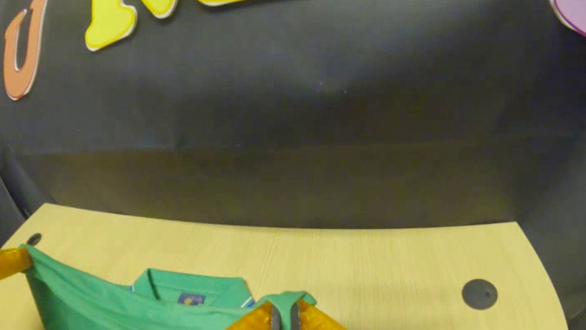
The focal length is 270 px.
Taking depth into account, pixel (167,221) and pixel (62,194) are 12.6 in apart.
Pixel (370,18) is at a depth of 7.6 in.
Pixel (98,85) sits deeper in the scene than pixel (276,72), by 1.5 in.
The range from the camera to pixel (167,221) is 16.4 in.
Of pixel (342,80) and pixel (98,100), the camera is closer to pixel (342,80).
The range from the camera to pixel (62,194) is 17.1 in.
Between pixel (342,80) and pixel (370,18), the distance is 2.9 in.
